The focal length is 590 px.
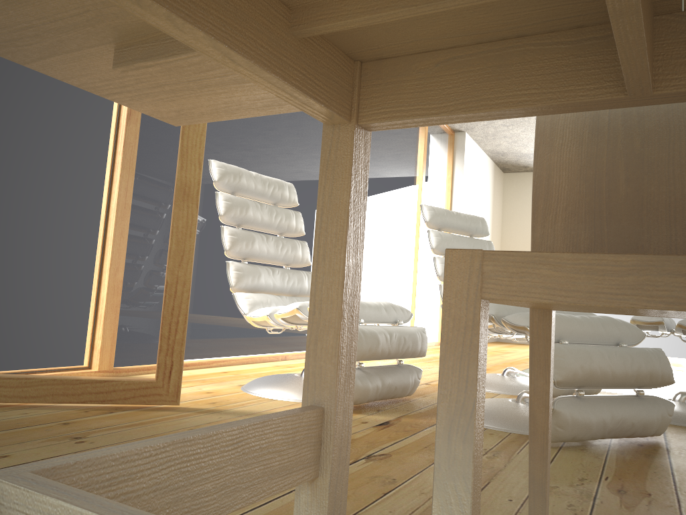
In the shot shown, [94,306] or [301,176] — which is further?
[301,176]

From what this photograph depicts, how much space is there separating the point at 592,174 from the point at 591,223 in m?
0.08

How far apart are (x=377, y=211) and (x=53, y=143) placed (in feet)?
11.1

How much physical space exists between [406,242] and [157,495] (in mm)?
5138

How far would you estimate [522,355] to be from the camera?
18.9 feet

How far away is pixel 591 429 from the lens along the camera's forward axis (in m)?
1.75

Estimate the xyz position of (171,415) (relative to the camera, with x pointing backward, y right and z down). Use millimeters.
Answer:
(-1812, -524, 536)

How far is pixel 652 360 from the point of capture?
1.90 m

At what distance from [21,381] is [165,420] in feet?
1.48

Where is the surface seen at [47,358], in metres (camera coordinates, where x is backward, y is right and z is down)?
(-1.81, -0.90, 0.36)

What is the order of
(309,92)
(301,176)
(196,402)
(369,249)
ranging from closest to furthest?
(309,92), (196,402), (301,176), (369,249)

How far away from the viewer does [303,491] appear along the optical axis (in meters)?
0.80

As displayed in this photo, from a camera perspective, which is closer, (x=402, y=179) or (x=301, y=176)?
(x=301, y=176)

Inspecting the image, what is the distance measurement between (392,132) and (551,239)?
14.5 feet

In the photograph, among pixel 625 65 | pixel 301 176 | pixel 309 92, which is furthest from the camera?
pixel 301 176

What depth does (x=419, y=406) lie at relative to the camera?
232 centimetres

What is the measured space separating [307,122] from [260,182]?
4.19ft

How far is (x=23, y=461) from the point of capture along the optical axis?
124cm

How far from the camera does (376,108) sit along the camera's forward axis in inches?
32.7

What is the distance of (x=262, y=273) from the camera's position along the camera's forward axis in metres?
2.55

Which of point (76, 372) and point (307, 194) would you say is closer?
point (76, 372)

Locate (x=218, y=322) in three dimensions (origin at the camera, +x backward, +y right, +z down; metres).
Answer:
(-3.16, -0.66, 0.44)

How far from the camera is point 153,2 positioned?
531mm
